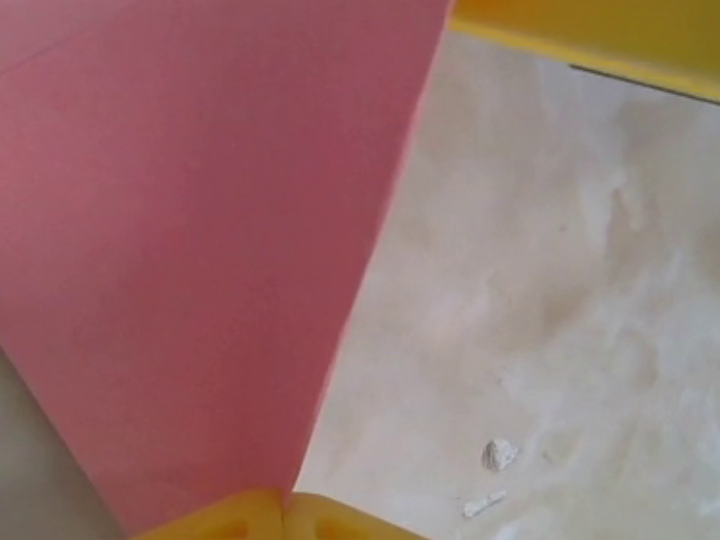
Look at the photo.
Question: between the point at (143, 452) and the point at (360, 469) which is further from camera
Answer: The point at (360, 469).

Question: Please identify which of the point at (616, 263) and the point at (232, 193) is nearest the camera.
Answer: The point at (232, 193).

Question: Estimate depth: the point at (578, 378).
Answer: 16.3 centimeters.

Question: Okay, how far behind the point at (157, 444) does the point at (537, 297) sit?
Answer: 5.7 centimeters.

